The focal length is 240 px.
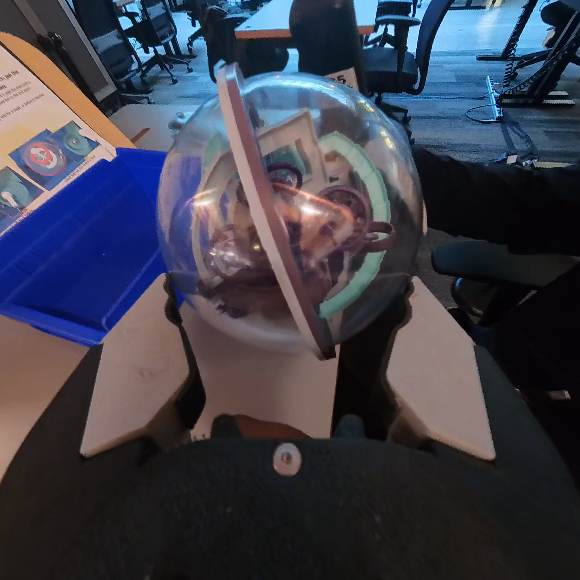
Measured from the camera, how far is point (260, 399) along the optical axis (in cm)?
27.3

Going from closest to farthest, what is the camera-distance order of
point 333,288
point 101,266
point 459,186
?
point 333,288
point 459,186
point 101,266

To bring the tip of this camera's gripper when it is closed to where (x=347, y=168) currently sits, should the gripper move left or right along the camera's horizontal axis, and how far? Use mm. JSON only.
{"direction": "right", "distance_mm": 24}

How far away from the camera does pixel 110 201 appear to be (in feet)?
1.336

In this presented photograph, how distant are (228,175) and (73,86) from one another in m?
0.547

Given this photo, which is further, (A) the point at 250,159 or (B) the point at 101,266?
(B) the point at 101,266

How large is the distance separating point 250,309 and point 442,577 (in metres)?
0.086

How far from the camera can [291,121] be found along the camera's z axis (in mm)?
95

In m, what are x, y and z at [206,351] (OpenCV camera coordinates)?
(-0.106, 0.078, 0.309)

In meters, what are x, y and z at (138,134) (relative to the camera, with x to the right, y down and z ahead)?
(-0.408, -0.417, 0.654)

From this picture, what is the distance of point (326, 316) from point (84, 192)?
0.453 metres

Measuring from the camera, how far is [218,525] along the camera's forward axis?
0.136 feet

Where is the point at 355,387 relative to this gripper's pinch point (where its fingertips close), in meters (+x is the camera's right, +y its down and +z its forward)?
(0.091, 0.149, 0.183)

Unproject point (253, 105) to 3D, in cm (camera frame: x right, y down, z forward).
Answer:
(-1.4, -7.3, 9.7)

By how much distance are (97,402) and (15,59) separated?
578 mm

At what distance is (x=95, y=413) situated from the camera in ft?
0.202

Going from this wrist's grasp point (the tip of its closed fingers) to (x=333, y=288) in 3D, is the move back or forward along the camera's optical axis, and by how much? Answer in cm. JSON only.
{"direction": "back", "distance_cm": 5.5}

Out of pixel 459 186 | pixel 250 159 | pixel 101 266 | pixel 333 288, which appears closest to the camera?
pixel 250 159

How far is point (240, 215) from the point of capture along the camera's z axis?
91mm

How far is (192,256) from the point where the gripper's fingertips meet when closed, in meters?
0.064

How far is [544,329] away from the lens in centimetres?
28.8

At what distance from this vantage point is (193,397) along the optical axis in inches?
2.76

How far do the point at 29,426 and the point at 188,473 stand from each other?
0.373 metres

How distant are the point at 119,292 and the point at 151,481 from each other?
396 mm

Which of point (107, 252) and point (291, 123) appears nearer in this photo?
point (291, 123)

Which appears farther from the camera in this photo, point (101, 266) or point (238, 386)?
point (101, 266)

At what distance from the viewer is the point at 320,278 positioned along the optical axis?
0.310 feet
